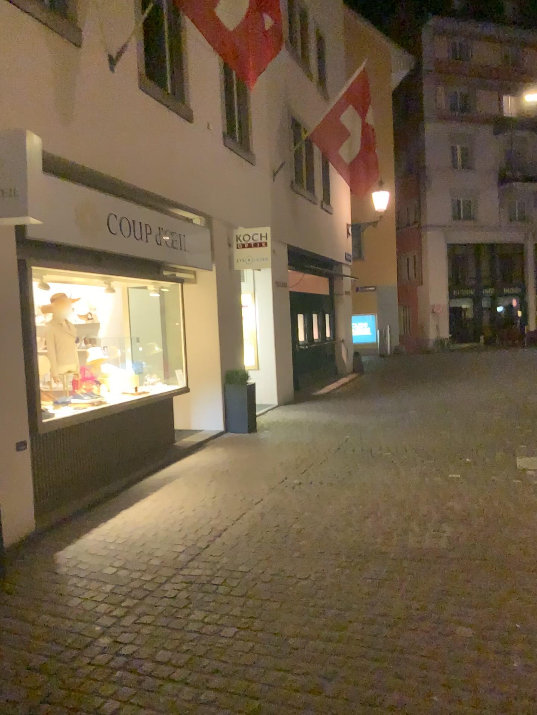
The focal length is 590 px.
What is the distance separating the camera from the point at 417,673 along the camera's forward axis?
103 inches

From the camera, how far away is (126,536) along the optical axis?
4.53 m

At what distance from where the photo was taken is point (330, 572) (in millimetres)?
3699

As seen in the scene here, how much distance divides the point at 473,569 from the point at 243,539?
1627 millimetres

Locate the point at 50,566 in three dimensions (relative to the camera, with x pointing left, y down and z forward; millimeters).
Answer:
(1477, 1482, 4043)

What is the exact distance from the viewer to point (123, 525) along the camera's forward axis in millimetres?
4758

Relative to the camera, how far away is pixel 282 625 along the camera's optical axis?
3.12 m

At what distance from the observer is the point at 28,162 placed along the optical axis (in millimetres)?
3988

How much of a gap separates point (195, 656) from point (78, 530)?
2053 millimetres

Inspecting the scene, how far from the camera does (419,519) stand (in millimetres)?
4457

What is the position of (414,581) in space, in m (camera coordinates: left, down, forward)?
(-0.86, 1.36, 3.49)

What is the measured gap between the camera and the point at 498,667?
260cm

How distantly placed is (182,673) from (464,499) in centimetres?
282

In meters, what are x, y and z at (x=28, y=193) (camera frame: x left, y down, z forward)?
(1.61, -1.06, 4.00)

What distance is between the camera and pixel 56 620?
3.39m
